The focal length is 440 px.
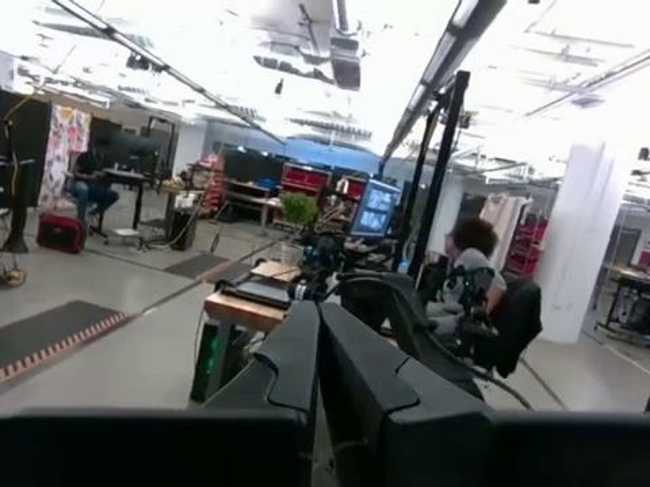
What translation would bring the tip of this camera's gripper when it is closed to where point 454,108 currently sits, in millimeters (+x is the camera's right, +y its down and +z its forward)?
(463, -506, 1521)

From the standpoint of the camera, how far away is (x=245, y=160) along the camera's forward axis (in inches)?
223.54

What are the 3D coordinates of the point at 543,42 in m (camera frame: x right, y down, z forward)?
(1.849, -1.711, 3.895)

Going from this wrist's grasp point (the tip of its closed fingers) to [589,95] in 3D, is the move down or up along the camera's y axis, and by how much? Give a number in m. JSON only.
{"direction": "up", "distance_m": 1.474}

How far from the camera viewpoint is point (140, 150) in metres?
5.382

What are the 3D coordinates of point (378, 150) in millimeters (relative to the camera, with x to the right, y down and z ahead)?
(624, -1106, 5321)

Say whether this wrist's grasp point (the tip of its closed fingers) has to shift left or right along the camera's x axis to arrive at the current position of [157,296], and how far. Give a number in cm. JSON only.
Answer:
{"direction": "left", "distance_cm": 152.4}

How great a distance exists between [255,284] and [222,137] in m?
4.080

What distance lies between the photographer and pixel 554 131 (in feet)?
17.027

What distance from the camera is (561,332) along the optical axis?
530.8cm

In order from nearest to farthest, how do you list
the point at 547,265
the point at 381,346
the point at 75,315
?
the point at 381,346
the point at 75,315
the point at 547,265

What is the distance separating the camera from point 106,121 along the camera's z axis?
5.193 m

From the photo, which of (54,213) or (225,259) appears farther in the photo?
(225,259)

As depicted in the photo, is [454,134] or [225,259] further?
[225,259]

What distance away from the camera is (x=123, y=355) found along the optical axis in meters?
2.689

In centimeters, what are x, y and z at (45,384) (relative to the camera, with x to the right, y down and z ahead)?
(-148.7, 75.4, 218.3)

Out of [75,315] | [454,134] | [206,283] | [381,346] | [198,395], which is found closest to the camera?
[381,346]

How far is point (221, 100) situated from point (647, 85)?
4335mm

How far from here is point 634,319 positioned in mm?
5974

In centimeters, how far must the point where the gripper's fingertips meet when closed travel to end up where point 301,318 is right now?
1.9

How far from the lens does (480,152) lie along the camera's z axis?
5.383 meters

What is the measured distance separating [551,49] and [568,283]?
2.584 metres

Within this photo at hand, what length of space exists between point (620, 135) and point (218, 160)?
4550mm

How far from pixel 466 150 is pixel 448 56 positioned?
9.276 ft

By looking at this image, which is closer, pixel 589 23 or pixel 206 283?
pixel 589 23

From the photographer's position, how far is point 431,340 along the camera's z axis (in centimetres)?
69.8

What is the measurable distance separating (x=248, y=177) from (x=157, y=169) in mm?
1178
